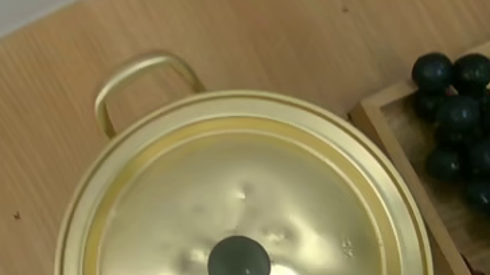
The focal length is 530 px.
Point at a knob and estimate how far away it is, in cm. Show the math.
Pixel: (238, 264)
Edges: (207, 268), (271, 268)
Size in the image = 271 - 207 = 64 px
Actual size ≈ 2.6 cm
Depth = focal length * actual size / size in the image = 530 * 2.6 / 64 = 21.5 cm
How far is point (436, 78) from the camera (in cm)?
27.7
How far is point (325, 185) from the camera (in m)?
0.25
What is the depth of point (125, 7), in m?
0.34
